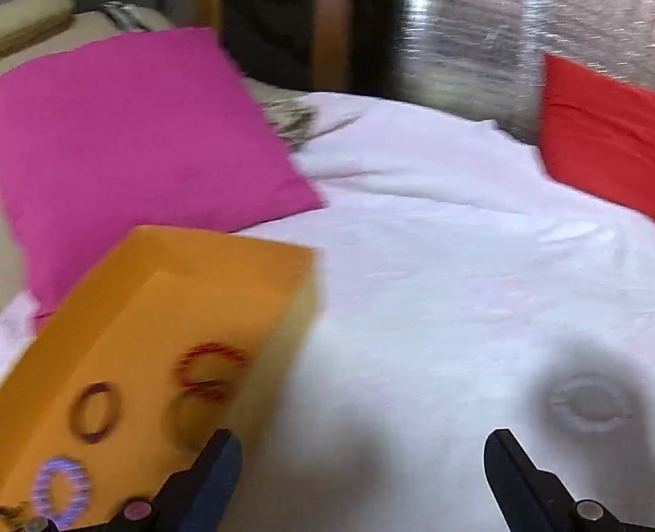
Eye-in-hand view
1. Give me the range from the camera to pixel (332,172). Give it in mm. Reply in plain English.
Pixel (332,172) has a depth from the camera of 574 millimeters.
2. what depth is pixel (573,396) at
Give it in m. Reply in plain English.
Pixel (573,396) appears at a camera distance of 0.251 meters.
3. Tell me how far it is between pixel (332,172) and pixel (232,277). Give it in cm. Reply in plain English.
The segment joining pixel (332,172) and pixel (232,277) has a length of 29.3 centimeters.
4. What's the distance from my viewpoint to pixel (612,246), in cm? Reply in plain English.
Pixel (612,246) is at a depth of 44.3 centimeters.
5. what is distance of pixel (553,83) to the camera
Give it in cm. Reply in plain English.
The depth of pixel (553,83) is 70.9 centimeters.
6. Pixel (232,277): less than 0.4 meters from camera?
yep
